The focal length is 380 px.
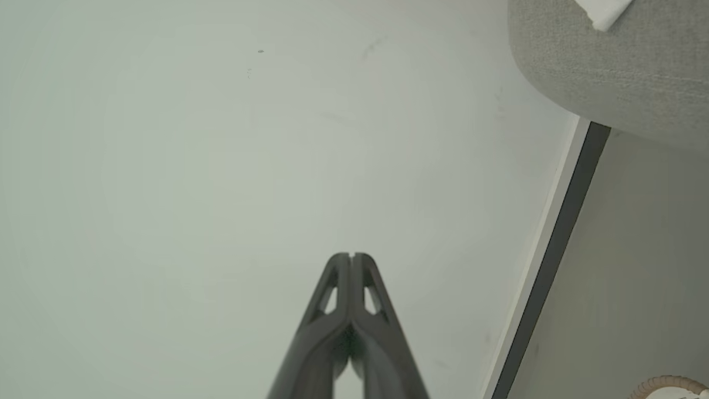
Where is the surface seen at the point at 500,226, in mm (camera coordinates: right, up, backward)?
(271, -50, -697)

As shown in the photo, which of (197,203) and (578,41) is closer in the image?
(578,41)

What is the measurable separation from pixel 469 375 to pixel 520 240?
34.2 centimetres

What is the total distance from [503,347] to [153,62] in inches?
33.29

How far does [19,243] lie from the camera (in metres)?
0.66

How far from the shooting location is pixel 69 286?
0.69 m

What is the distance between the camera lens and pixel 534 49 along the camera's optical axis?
324 millimetres

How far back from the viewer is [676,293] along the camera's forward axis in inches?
19.71

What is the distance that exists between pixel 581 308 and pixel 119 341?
3.030ft

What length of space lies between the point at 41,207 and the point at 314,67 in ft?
1.73

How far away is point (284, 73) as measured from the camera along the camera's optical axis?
0.59m

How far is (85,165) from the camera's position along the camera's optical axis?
62.1 cm

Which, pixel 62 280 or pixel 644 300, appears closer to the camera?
pixel 644 300

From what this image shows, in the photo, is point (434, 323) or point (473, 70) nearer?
point (473, 70)

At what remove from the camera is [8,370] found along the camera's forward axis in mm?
745

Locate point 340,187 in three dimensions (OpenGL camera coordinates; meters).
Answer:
(-0.027, 0.020, -0.656)

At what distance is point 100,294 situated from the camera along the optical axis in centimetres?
70.3

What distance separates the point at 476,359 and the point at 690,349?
41.2 centimetres

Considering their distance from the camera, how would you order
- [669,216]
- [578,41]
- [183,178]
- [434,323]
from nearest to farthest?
1. [578,41]
2. [669,216]
3. [183,178]
4. [434,323]

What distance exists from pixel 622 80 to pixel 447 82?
39.1 centimetres

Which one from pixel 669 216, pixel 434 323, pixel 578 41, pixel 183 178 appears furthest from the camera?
pixel 434 323

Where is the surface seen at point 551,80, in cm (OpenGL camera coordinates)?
(16.2, 9.8, -32.0)

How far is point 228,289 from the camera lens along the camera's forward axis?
71.3cm
